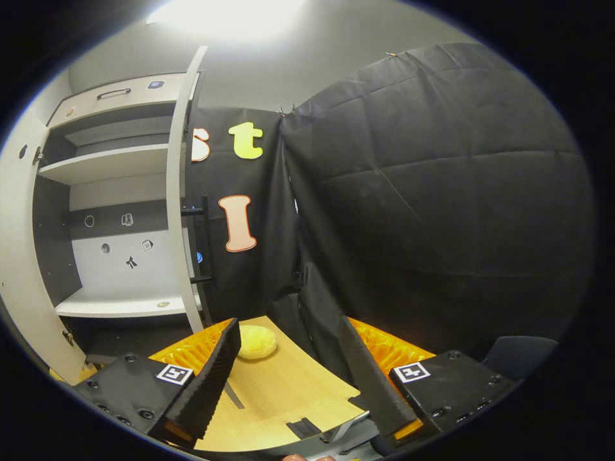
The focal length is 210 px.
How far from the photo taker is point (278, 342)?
712mm

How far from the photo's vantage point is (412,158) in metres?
0.525

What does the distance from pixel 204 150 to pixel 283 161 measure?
43.4 cm

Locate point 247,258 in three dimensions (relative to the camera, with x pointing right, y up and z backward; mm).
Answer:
(-298, -162, -990)

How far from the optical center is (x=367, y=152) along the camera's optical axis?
0.654m

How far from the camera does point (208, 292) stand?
2.847ft

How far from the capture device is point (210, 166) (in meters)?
0.880

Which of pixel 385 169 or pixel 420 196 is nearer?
pixel 420 196

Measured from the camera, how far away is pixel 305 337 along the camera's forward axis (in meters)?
1.016

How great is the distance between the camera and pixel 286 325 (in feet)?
3.394

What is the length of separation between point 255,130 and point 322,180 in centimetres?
56.3

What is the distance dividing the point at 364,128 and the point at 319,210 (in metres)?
0.449

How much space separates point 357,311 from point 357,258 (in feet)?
0.874

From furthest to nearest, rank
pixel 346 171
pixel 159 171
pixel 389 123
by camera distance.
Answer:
pixel 346 171
pixel 389 123
pixel 159 171

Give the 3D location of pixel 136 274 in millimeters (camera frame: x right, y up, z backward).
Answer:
(-528, -155, -462)

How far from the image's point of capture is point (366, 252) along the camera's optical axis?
0.735 meters

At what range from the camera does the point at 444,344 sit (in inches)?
18.84

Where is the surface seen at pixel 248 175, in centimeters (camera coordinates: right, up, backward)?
(-29.7, 32.6, -99.4)

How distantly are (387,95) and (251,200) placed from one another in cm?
82.4

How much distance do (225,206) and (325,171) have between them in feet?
1.636

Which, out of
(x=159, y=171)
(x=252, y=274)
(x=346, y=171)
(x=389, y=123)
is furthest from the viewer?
(x=252, y=274)
